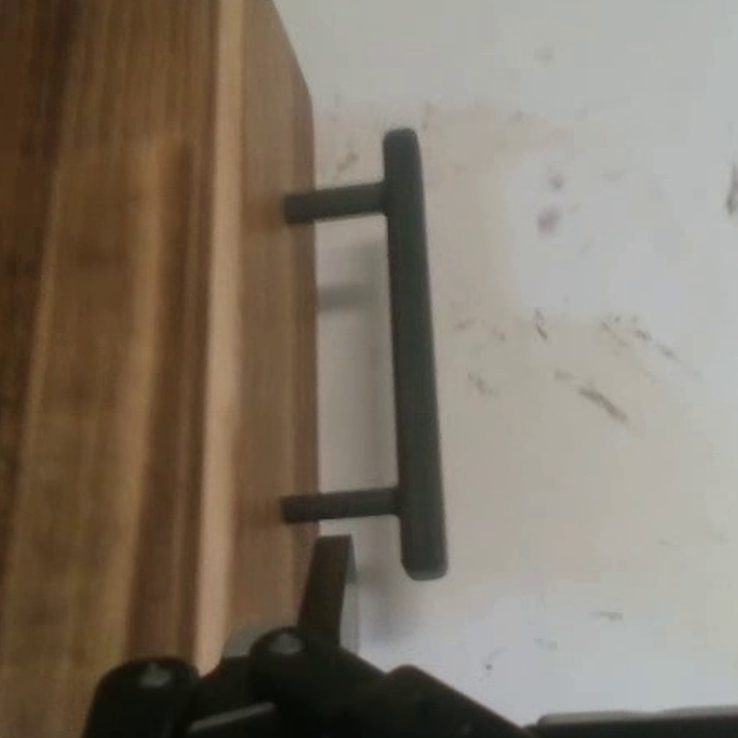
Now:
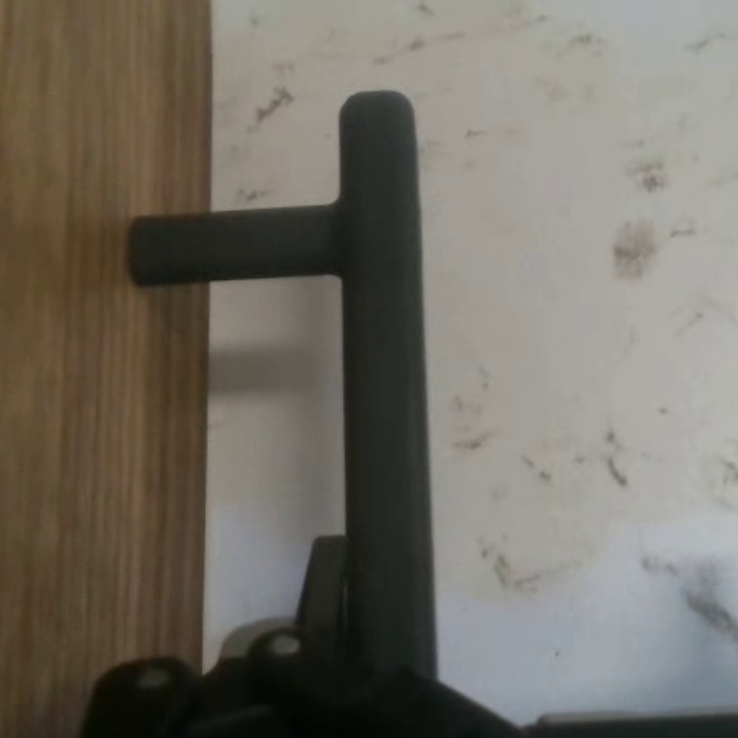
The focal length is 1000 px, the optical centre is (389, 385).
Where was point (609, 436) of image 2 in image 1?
[537, 315]
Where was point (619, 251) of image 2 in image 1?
[541, 220]
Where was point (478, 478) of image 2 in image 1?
[466, 342]
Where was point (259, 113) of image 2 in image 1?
[339, 164]
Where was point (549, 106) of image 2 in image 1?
[500, 148]
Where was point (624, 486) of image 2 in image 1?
[545, 339]
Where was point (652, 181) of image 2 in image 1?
[558, 183]
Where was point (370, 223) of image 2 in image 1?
[398, 187]
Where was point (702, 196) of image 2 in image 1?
[585, 189]
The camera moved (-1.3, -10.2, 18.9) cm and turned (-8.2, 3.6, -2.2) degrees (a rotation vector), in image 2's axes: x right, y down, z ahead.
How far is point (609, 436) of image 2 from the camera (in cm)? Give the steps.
In image 1: (537, 315)
Lens distortion: small
Without the rotation = (537, 315) rotated by (8.2, -3.6, 2.2) degrees = (481, 174)
Parallax in y = 174 − 436 = -262 px
Pixels from centre = 174 − 385 = -211 px
Depth = (focal length × move down − pixels from centre × move ahead) / parallax = (1000 × (-10.2) − (-211) × 18.9) / (-262) = (-10200 − (-3987.9)) / (-262) = -6212.1 / (-262) = 23.7 cm
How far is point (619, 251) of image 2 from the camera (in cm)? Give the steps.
In image 1: (541, 220)
Lens distortion: small
Without the rotation = (541, 220) rotated by (8.2, -3.6, 2.2) degrees = (490, 75)
Parallax in y = 75 − 251 = -176 px
Pixels from centre = 75 − 385 = -310 px
Depth = (focal length × move down − pixels from centre × move ahead) / parallax = (1000 × (-10.2) − (-310) × 18.9) / (-176) = (-10200 − (-5859)) / (-176) = -4341 / (-176) = 24.7 cm
